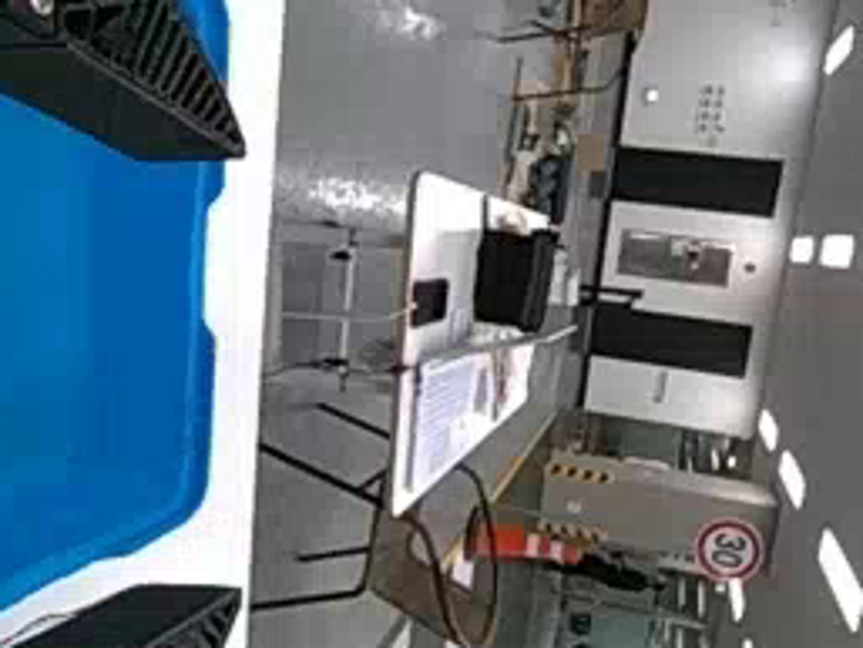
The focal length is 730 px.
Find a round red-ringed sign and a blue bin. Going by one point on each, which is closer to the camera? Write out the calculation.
Round red-ringed sign: at (730, 548), depth ≈ 492.5 cm
Blue bin: at (58, 340), depth ≈ 43.1 cm
Comparison: 43.1 < 492.5
Answer: blue bin
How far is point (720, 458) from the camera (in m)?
10.325
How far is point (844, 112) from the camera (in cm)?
780.3
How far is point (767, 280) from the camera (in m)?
9.373
